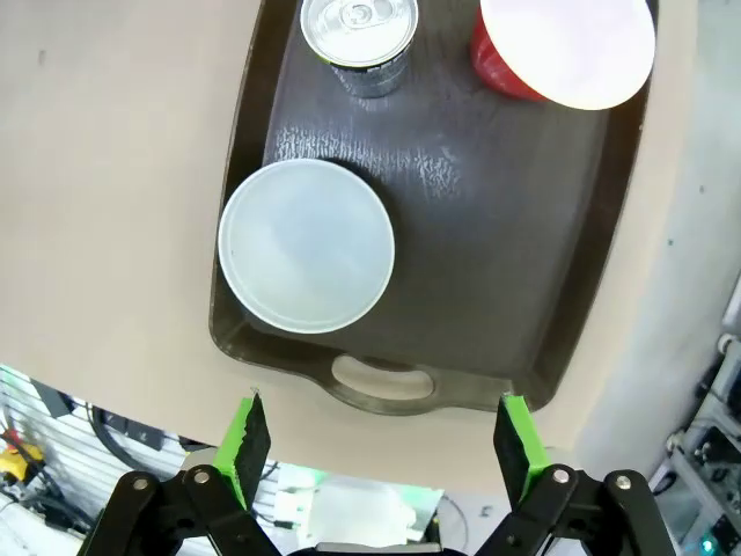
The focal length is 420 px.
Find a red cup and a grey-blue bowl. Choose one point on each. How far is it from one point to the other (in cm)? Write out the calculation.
Red cup: pixel (562, 48), depth ≈ 16.6 cm
Grey-blue bowl: pixel (306, 247), depth ≈ 31.0 cm
Gap in the image plane ≈ 16.5 cm
Depth gap = 31.0 - 16.6 = 14.4 cm
Distance = √(gap in the image plane² + depth gap²) = √(16.5² + 14.4²) = 21.9 cm
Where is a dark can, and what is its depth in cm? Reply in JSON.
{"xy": [360, 35], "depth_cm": 16.0}
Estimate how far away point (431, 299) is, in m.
0.325
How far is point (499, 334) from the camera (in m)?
0.334
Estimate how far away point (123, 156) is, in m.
0.292
